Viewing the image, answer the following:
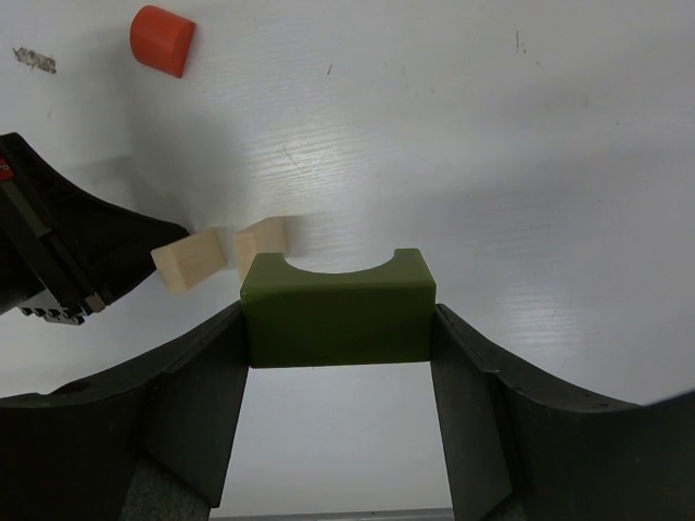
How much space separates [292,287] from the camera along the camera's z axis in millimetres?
129

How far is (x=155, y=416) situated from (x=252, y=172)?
23.6 cm

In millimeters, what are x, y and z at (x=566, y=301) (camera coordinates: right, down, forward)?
(144, 30, 292)

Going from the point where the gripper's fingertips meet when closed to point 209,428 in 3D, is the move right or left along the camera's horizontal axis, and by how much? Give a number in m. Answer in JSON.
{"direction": "left", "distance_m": 0.030}

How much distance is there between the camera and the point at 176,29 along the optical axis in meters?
0.262

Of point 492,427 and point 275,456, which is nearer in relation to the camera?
point 492,427

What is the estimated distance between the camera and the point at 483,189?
280 mm

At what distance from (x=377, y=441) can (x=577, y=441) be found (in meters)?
0.311

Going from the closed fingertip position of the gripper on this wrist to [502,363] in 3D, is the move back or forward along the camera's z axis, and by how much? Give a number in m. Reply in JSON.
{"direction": "back", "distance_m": 0.059}

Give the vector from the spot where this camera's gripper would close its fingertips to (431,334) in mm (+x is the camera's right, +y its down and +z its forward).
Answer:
(30, 6, -13)

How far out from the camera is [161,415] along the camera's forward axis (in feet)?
0.258

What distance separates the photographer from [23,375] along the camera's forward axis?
1.162 feet

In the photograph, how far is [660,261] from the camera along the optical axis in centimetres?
27.8

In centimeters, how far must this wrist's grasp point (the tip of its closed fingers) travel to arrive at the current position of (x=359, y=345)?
1.7

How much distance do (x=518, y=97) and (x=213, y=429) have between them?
25.3 cm

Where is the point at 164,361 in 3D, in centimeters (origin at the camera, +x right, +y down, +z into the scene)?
(-4.1, 2.2, 9.0)

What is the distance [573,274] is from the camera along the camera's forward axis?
0.287m

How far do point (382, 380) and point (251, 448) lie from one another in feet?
0.418

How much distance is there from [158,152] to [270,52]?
0.345 feet

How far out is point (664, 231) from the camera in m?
0.274

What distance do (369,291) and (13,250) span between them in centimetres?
18.3

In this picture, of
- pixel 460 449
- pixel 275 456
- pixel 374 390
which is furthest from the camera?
pixel 275 456

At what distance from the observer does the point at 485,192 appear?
28.0 cm

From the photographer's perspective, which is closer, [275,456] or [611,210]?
[611,210]

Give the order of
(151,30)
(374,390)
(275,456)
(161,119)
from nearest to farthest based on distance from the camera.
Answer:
(151,30) < (161,119) < (374,390) < (275,456)

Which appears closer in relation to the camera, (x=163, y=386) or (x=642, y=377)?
(x=163, y=386)

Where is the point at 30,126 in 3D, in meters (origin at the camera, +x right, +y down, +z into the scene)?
(-0.234, -0.094, 0.302)
